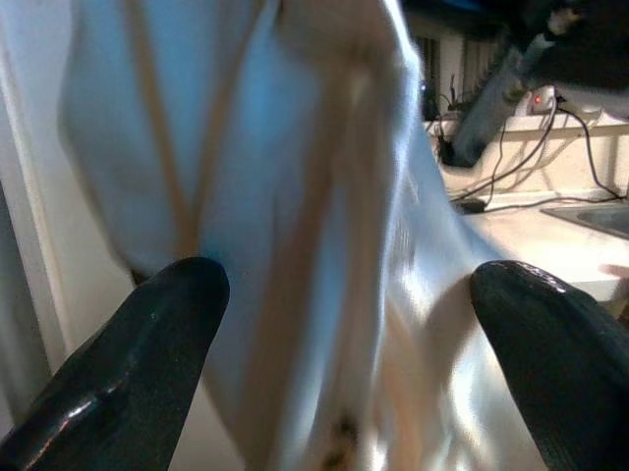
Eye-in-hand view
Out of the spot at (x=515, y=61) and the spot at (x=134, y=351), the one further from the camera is the spot at (x=515, y=61).
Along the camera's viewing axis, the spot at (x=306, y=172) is 9.2 centimetres out.
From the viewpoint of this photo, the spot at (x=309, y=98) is 8.8 centimetres away.
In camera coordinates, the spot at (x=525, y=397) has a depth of 7.9 centimetres.
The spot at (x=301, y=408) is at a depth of 9.6 centimetres.
